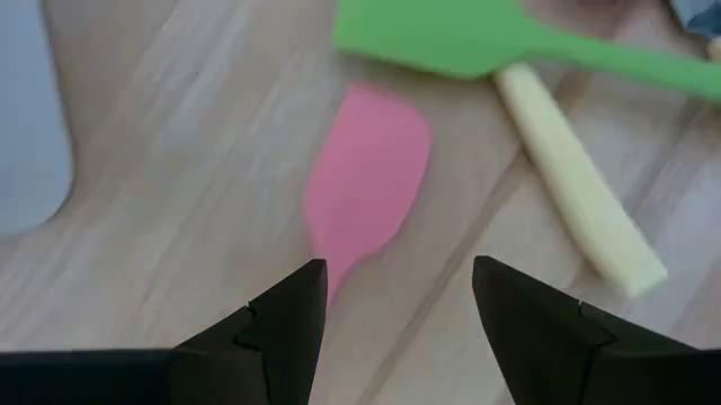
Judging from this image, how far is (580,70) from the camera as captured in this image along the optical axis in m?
0.140

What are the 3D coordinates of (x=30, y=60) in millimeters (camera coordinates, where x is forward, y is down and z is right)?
(128, -52, -118)

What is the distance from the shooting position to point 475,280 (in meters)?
0.105

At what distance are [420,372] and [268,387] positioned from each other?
89mm

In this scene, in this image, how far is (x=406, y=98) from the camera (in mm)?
138

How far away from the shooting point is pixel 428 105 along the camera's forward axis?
138 mm

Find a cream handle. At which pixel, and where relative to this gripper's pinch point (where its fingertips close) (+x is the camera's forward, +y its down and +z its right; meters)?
(575, 192), offset (0.018, -0.024, 0.065)

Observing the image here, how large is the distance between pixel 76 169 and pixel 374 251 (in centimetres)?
11.3

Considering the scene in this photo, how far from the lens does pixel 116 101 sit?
0.133m

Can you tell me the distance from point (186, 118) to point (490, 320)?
0.403 ft

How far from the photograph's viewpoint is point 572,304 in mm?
73

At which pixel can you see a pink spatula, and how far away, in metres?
(366, 179), 0.133 metres

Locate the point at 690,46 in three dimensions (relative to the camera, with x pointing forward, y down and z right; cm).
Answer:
(14.2, -6.3, 12.9)

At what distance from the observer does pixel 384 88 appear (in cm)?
13.7

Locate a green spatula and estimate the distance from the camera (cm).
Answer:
(508, 45), 12.4 cm

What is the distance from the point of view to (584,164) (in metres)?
0.128

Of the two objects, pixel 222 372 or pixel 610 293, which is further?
pixel 610 293

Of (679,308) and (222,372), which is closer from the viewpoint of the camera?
(222,372)

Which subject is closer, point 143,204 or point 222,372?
point 222,372

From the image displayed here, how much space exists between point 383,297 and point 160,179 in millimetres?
93
